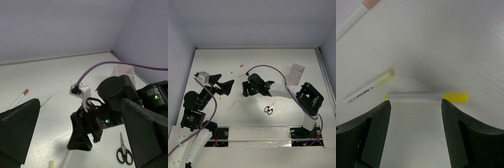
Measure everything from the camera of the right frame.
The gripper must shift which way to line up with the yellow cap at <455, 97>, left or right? right
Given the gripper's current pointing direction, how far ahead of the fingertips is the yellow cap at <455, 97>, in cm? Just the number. 2.1
